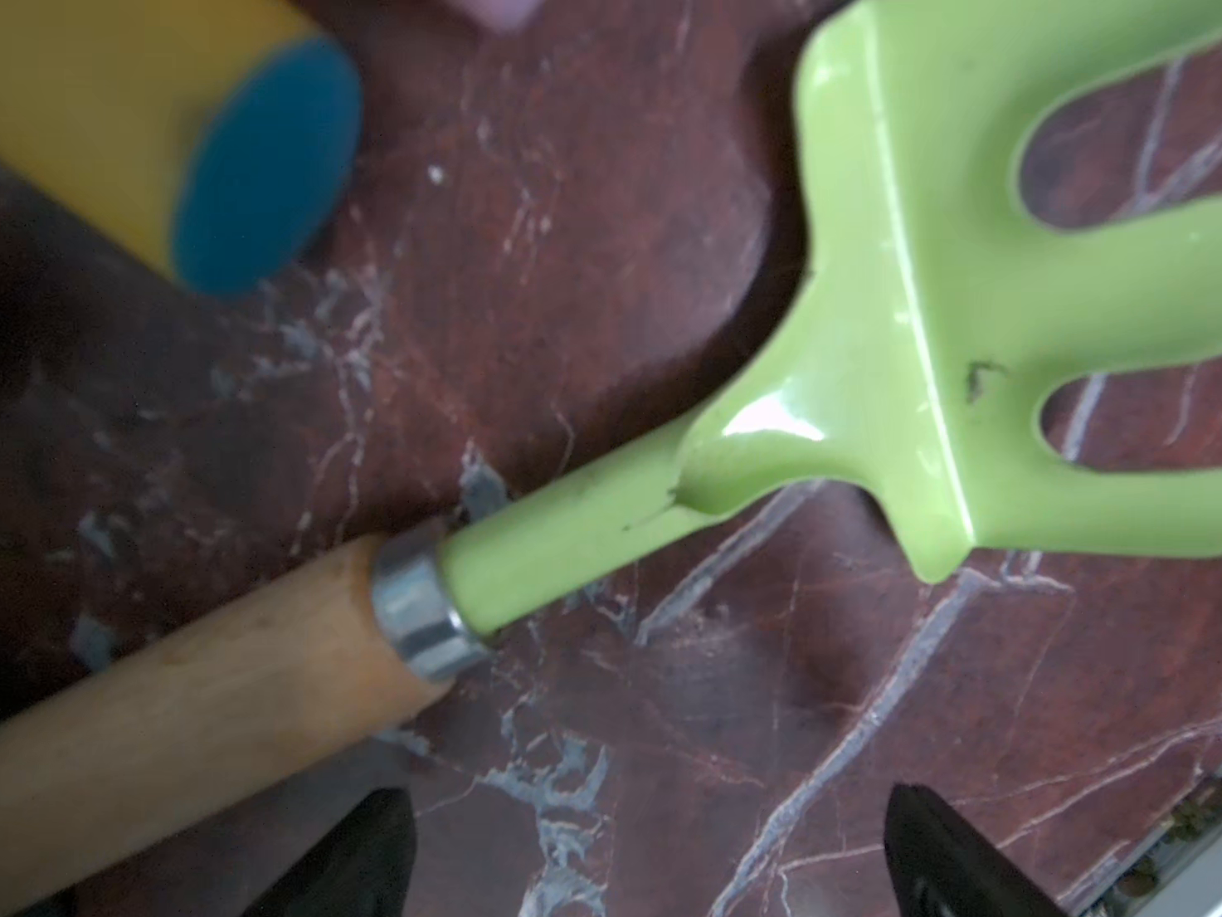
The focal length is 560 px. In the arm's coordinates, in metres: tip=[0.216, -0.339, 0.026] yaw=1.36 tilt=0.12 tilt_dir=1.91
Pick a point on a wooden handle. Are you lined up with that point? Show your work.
Wooden handle: at (154, 716)
Spot straight below the gripper: (642, 753)
Gap right in the image ~ -0.064 m
Gap up in the image ~ 0.031 m
Image right, in the arm's axes = (cos(yaw), sin(yaw)) = (cos(1.36), sin(1.36)) = (0.209, 0.978)
Image up, in the arm's axes = (-sin(yaw), cos(yaw)) = (-0.978, 0.209)
Move = gap right * image right + gap up * image up = -0.064 * (0.209, 0.978) + 0.031 * (-0.978, 0.209) = (-0.044, -0.056) m
New position = tip + move = (0.216, -0.339) + (-0.044, -0.056) = (0.172, -0.395) m
Length of the move = sqrt((-0.044)**2 + (-0.056)**2) = 0.071 m
Lined up (within 0.02 m)? 0.071 >= 0.02, so no
